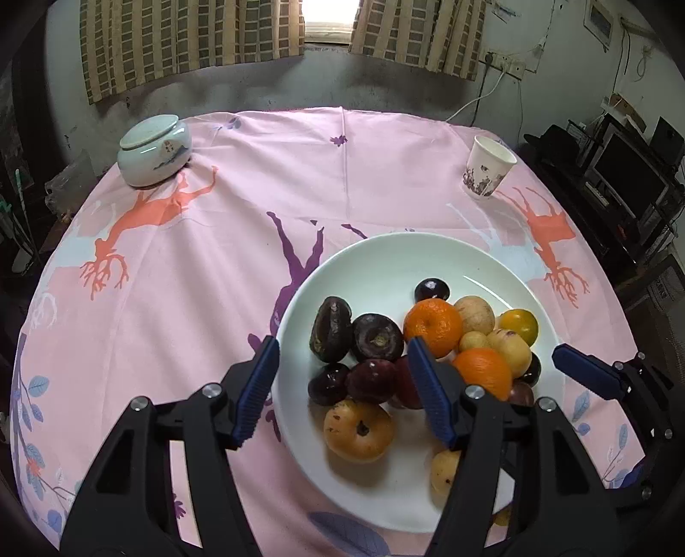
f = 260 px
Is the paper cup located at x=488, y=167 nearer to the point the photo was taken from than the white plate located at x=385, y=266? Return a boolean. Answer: false
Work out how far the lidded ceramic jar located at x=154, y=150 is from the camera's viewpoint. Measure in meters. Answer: 0.282 m
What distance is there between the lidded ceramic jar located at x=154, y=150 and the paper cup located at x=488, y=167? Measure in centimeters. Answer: 48.0 cm
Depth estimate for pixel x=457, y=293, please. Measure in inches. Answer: 9.4 in
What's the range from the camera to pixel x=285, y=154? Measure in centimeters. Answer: 36.6 cm
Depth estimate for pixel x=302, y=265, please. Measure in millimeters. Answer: 251 mm
